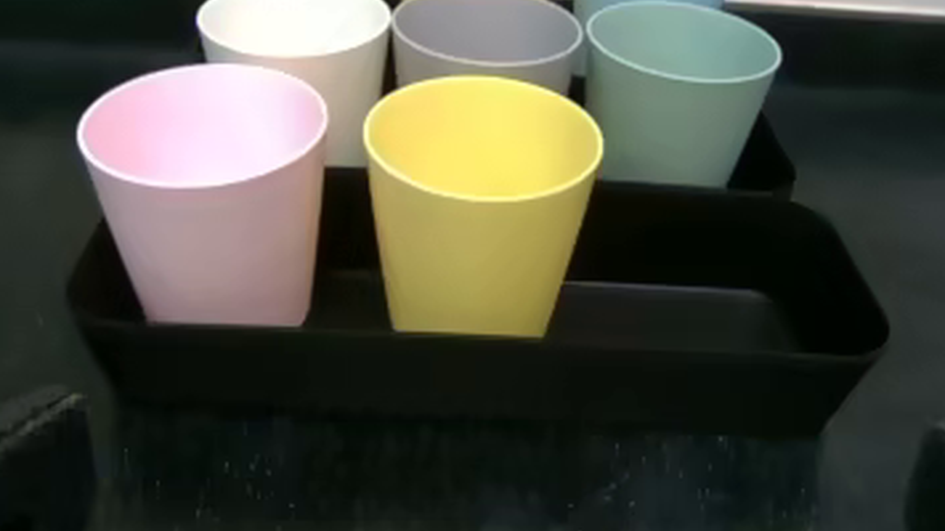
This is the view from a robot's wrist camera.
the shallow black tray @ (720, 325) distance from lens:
33.7 cm.
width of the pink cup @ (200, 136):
6.6 cm.
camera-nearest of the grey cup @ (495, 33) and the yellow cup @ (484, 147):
The yellow cup.
